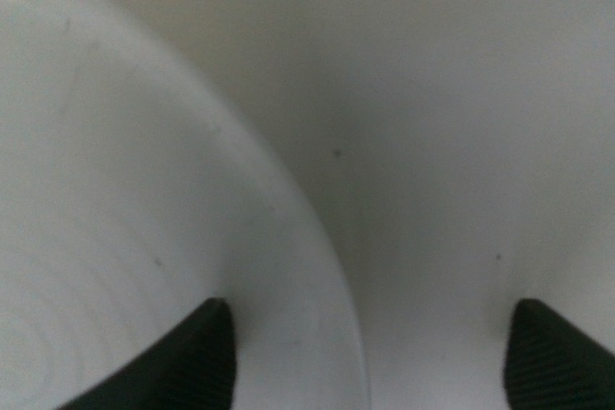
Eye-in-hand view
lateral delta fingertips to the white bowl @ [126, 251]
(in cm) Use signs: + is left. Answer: 5.7
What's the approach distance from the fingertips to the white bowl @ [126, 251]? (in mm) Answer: 10
